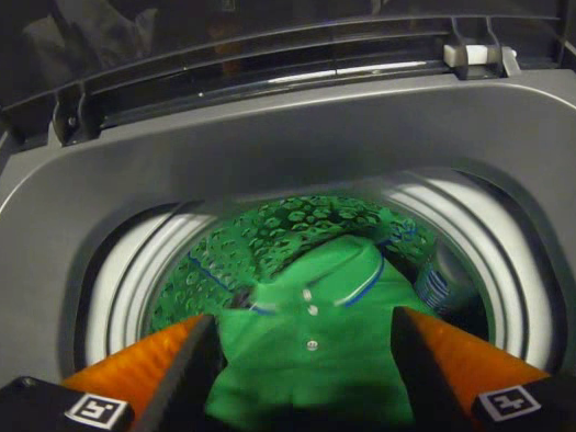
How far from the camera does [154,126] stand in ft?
0.513

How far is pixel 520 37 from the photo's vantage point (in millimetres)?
144

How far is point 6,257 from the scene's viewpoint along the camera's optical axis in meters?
0.145

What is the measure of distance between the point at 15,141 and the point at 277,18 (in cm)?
18.0

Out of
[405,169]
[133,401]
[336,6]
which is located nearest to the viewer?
[133,401]

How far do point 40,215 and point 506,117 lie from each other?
0.253 metres

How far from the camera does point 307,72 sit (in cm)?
16.7

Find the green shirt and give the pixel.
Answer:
[311, 364]

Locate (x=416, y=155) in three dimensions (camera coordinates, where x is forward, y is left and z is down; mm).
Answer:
(175, -66, -35)

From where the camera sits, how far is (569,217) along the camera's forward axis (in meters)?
0.141

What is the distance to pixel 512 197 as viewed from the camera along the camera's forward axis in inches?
7.28

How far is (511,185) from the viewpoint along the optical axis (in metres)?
0.175

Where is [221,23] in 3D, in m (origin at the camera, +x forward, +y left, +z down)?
(0.145, 0.033, -0.103)

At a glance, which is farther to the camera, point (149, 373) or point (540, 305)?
point (540, 305)

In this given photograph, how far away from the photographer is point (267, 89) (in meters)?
0.164

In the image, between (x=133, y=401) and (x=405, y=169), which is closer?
(x=133, y=401)

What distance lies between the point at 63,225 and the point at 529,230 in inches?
10.55
